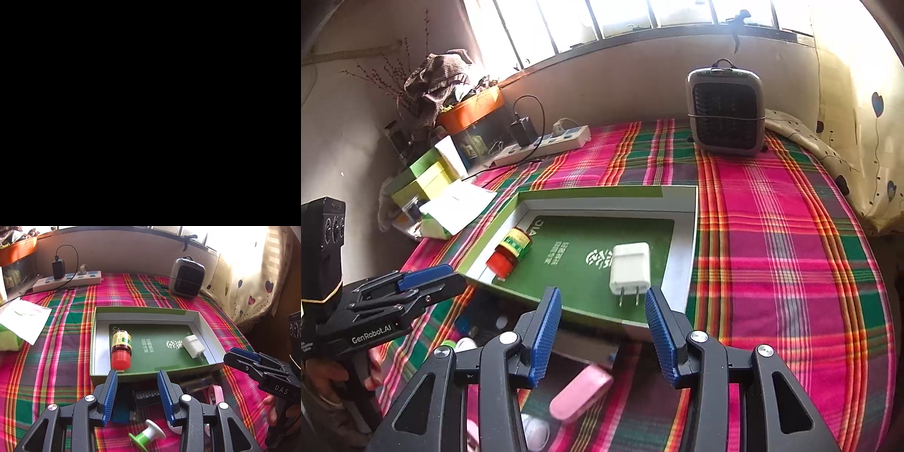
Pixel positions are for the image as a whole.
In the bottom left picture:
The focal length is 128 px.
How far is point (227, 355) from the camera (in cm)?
13.9
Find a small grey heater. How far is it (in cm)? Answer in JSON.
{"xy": [187, 279], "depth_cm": 36.6}
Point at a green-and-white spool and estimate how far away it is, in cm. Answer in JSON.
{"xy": [147, 434], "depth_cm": 11.5}
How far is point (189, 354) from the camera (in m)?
0.235
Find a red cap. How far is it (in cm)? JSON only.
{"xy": [121, 361], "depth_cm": 17.1}
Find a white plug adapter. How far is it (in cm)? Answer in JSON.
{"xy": [194, 346], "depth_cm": 22.5}
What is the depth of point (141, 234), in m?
0.406
